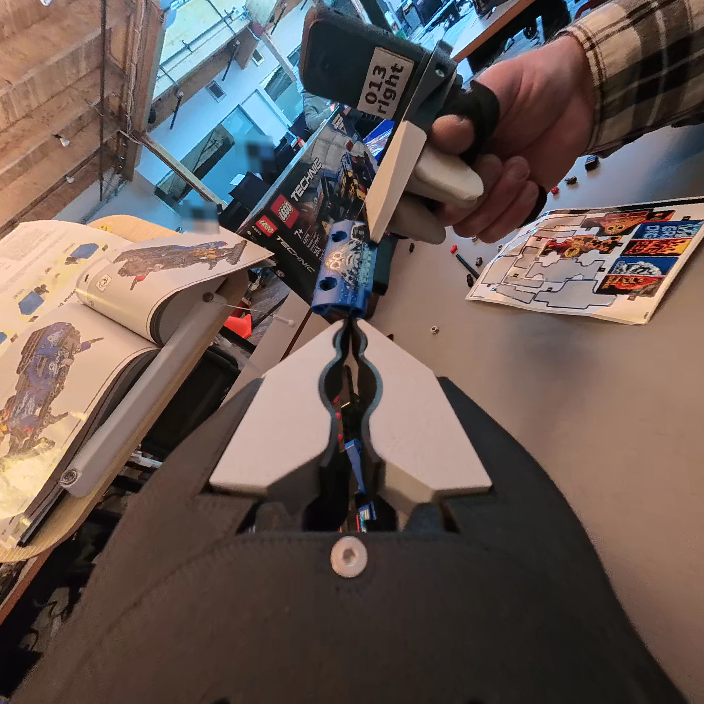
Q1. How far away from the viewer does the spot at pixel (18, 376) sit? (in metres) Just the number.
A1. 0.26

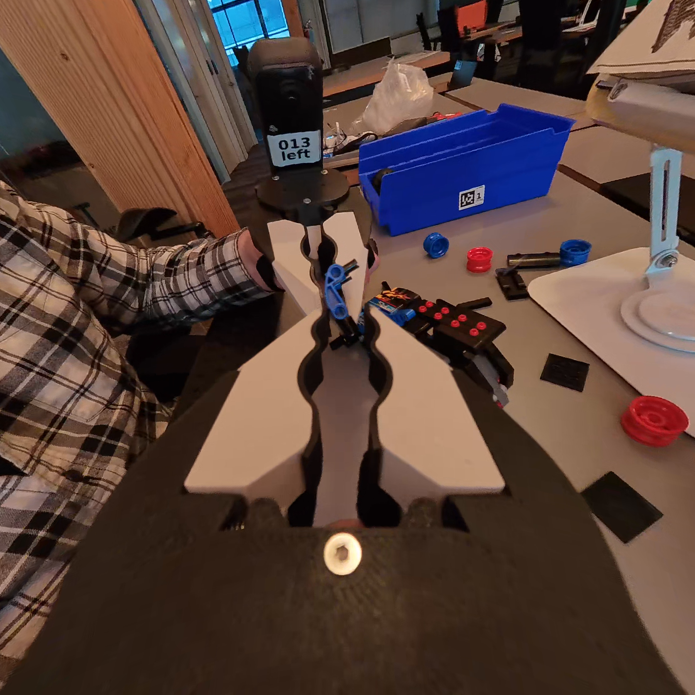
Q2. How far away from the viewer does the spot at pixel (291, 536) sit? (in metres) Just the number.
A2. 0.05

